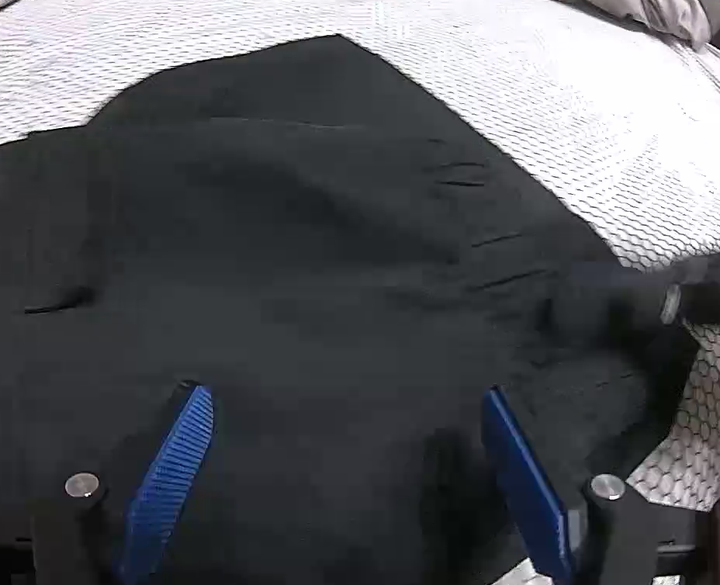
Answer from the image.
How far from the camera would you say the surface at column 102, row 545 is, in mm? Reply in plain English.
The camera sees the surface at column 102, row 545 at a depth of 63 millimetres.
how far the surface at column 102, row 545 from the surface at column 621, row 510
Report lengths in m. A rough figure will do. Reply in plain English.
The actual distance between the surface at column 102, row 545 and the surface at column 621, row 510 is close to 0.09 metres.
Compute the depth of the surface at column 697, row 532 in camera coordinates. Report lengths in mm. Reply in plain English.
From where the picture was taken, the surface at column 697, row 532 is about 64 millimetres away.
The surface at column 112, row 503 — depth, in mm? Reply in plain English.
The depth of the surface at column 112, row 503 is 71 millimetres.
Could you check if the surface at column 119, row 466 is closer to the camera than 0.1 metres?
yep
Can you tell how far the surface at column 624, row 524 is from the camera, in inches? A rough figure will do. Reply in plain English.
In camera coordinates, the surface at column 624, row 524 has a depth of 3 inches.
